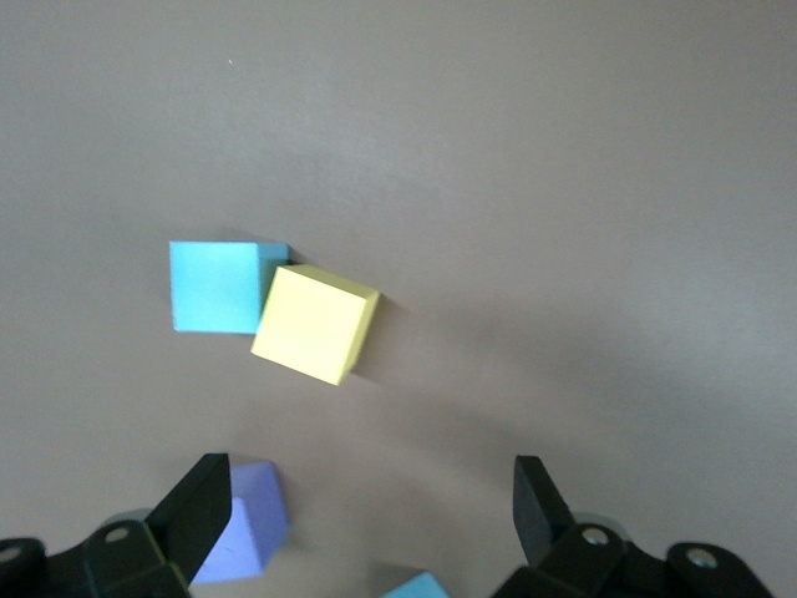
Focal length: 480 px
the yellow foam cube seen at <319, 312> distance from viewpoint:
12.3 in.
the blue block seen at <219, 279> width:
2.5 in.
